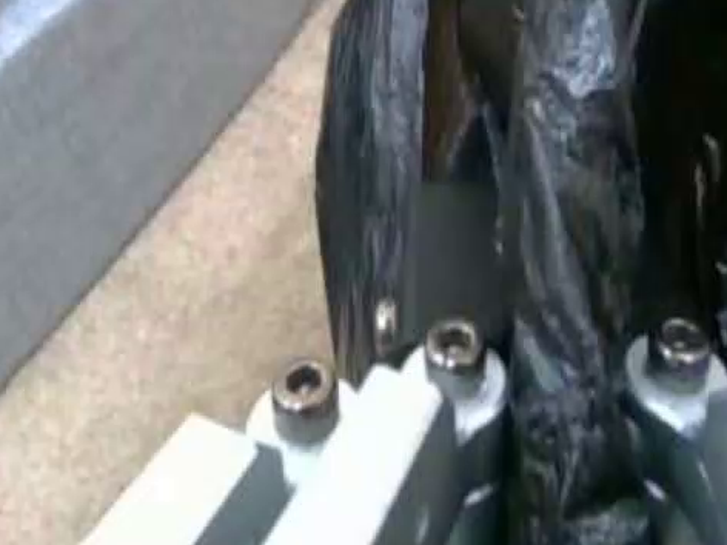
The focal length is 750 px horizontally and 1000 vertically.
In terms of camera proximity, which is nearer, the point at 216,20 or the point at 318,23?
the point at 216,20

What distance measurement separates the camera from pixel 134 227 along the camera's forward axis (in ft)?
1.952

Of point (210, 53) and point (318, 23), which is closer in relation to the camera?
point (210, 53)

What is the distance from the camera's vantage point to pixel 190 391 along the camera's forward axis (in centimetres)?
53.9

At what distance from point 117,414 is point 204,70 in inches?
7.86

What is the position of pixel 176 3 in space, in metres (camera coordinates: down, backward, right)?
(-0.145, -0.544, -0.133)

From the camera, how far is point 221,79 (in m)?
0.607

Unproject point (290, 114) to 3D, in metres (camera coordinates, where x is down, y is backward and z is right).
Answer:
(-0.101, -0.643, -0.061)

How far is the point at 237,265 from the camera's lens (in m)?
0.580

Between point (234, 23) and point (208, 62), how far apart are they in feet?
0.108

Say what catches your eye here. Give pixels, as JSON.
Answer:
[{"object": "crinkly black bag", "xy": [552, 123]}]

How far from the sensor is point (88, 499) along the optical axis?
20.30 inches

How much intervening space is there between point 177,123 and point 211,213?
58 mm

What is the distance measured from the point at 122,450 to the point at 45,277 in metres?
0.107

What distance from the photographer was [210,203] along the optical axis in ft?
2.005

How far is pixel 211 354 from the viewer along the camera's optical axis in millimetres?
549

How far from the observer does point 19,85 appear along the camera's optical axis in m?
0.475
